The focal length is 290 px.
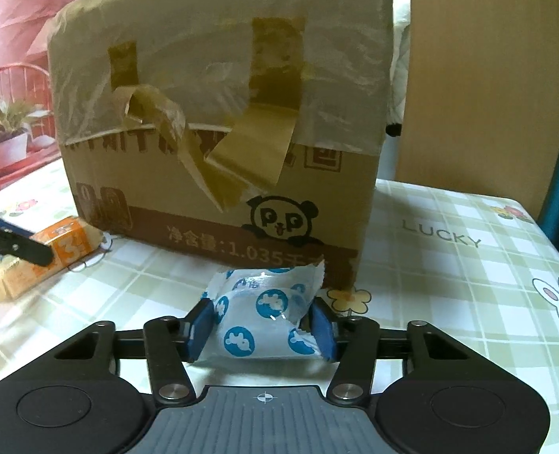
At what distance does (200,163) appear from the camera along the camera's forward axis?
12.4 centimetres

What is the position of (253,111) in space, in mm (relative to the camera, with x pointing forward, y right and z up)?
(155, -14, 64)

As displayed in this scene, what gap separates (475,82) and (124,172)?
0.542 m

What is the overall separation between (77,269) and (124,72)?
173mm

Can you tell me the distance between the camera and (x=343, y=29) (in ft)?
0.404

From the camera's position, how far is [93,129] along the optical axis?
0.202 m

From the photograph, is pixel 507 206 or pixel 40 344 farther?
pixel 507 206

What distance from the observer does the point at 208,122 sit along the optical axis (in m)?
0.170

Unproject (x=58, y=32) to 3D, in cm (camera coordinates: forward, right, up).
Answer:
(16.3, -19.3, 17.7)

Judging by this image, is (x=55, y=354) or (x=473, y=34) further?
(x=473, y=34)

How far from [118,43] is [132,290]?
18.6 cm

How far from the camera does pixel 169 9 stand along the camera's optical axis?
5.36 inches

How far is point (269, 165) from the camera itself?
126 mm

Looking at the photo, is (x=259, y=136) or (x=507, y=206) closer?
(x=259, y=136)

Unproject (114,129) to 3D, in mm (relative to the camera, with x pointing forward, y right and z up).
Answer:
(195, -127, 77)

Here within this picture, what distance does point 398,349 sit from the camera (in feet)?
0.277

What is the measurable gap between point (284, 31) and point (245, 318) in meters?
0.143

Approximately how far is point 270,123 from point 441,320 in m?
0.171

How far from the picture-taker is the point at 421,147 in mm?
514

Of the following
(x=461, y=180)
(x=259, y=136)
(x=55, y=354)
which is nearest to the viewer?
(x=55, y=354)

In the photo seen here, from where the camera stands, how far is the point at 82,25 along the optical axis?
154mm

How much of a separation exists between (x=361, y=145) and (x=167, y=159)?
0.431 feet

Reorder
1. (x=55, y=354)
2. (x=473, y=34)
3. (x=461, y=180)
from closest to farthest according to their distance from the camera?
1. (x=55, y=354)
2. (x=473, y=34)
3. (x=461, y=180)
